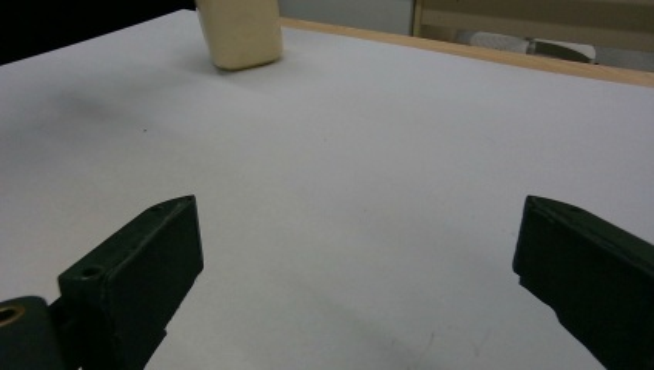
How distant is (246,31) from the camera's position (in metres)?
0.35

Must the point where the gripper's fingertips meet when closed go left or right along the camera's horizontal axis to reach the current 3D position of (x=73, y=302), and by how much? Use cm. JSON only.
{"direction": "left", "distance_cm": 5.4}

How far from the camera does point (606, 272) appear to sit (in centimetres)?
6.7

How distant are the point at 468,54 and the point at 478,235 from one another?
27.3cm

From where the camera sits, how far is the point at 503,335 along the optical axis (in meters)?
0.14

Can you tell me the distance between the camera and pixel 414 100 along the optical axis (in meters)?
0.30

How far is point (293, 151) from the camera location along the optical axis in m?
0.26

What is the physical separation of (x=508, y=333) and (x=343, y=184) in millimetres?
124

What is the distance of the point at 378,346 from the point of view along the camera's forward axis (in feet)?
0.48

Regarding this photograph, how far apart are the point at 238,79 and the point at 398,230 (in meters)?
0.26

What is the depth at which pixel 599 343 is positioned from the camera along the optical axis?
7.1 cm

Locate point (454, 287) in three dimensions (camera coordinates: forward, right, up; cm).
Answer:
(16.3, 6.2, -5.0)

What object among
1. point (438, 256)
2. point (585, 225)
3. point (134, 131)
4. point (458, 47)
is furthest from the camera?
point (458, 47)

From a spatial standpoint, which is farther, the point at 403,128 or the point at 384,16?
the point at 384,16

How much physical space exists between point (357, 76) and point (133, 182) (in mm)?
233

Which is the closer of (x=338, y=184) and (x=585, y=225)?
(x=585, y=225)

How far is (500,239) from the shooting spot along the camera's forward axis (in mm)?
183

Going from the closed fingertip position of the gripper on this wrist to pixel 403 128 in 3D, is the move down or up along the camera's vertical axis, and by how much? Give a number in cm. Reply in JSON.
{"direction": "up", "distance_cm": 5.2}

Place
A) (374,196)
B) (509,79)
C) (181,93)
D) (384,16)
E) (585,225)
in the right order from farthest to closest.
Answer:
1. (384,16)
2. (181,93)
3. (509,79)
4. (374,196)
5. (585,225)

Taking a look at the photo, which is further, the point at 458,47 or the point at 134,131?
the point at 458,47

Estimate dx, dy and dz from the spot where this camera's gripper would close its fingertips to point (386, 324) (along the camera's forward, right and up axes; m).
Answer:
(0.040, 0.018, -0.057)

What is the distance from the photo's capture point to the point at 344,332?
0.15m

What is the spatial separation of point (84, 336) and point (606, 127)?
0.33m

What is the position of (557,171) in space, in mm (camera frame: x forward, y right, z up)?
(221, 153, 8)

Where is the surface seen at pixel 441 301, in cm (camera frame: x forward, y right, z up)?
(15.9, 5.5, -5.6)

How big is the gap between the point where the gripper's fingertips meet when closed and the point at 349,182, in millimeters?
115

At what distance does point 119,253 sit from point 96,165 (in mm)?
242
